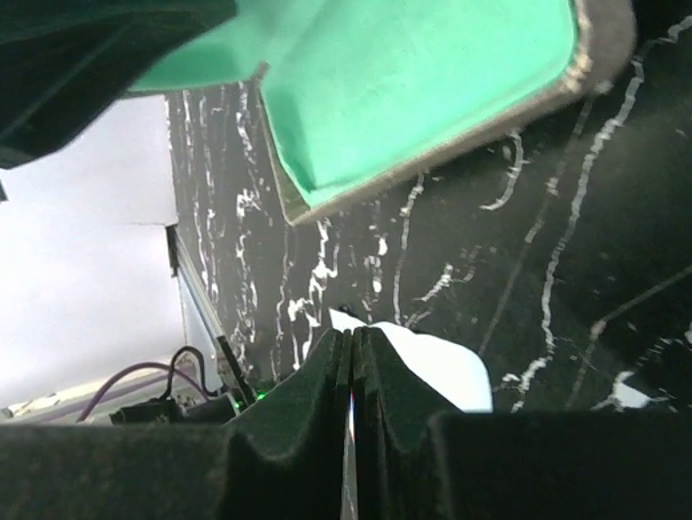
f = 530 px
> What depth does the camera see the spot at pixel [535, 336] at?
around 16.6 centimetres
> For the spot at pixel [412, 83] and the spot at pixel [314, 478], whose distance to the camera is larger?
the spot at pixel [412, 83]
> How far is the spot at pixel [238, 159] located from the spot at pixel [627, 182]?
around 32.2 centimetres
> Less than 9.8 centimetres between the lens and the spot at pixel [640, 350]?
no
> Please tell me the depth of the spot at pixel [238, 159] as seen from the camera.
around 40.5 centimetres
